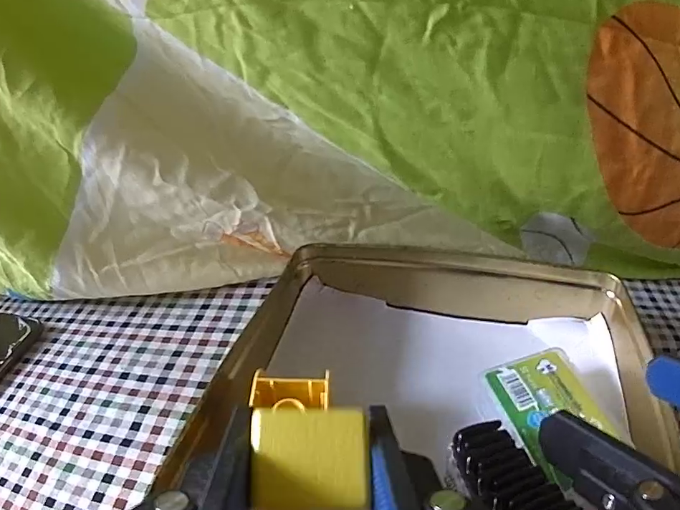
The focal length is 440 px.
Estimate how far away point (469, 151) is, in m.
0.217
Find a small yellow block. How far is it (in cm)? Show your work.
Pixel: (307, 458)
Endpoints: (251, 463), (368, 463)
Span in the image = 368 − 251 = 117 px
True span ≈ 2.7 cm
Distance = focal length × true span / span in the image = 440 × 2.7 / 117 = 10.2 cm
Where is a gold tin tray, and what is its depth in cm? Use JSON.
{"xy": [423, 280], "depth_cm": 25.6}
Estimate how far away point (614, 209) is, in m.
0.212
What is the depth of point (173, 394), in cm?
24.1
